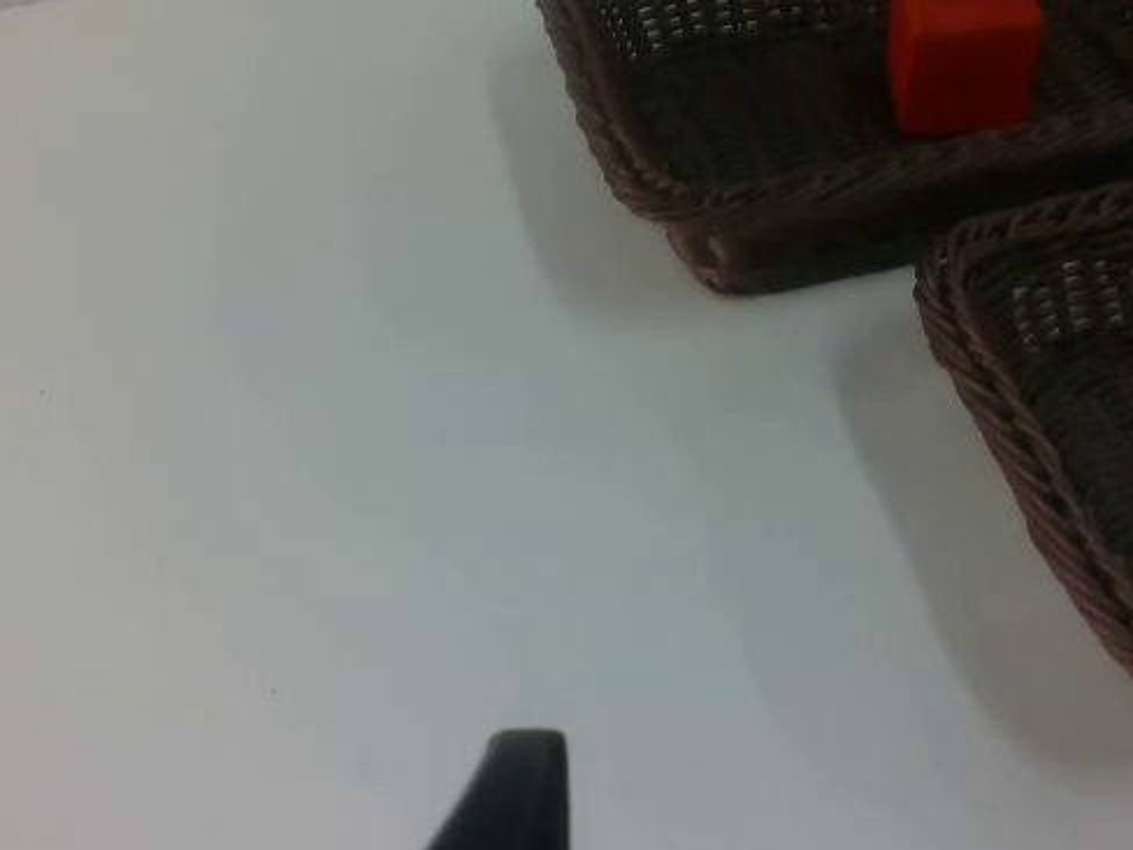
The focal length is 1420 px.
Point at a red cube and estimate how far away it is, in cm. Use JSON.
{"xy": [969, 19], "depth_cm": 53.9}
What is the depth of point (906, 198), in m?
0.502
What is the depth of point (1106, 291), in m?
0.495
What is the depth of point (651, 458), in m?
0.505
